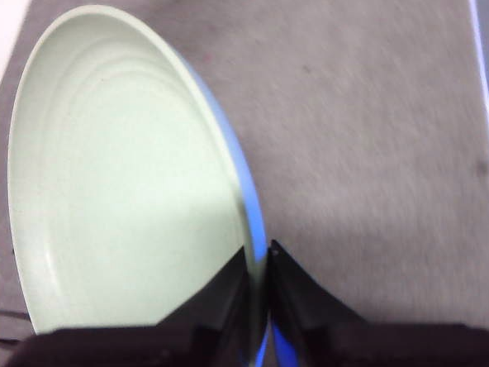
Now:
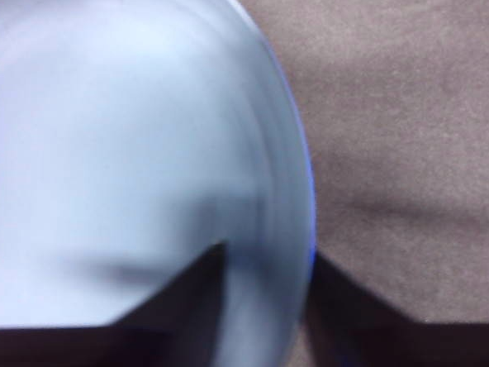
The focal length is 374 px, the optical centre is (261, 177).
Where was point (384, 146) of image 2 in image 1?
[371, 279]
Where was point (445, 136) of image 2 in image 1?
[426, 270]
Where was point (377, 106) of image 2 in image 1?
[361, 241]
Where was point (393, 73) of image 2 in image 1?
[373, 213]
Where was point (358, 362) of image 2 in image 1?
on the gripper
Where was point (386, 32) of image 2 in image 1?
[364, 180]
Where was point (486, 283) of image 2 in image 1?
out of view
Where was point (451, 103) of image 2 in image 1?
[426, 240]
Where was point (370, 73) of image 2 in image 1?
[352, 212]
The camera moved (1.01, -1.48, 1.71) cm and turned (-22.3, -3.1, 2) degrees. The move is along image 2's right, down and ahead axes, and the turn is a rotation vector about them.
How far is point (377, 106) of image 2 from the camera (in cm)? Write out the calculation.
Match in image 1: (361, 241)
Lens distortion: small
Corrected for the turn = (361, 241) rotated by (22.3, 3.1, -2) degrees = (384, 89)
Shift in y = 89 − 106 = -17 px
Pixels from centre = 89 − 177 = -88 px
Depth = (focal length × move down − pixels from centre × move ahead) / shift = (374 × (-1.48) − (-88) × 1.71) / (-17) = (-553.52 − (-150.48)) / (-17) = -403.04 / (-17) = 23.7 cm
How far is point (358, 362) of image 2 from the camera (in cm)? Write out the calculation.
Match in image 1: it moves with the camera, so can't triangulate
Estimated depth ≈ 7.3 cm
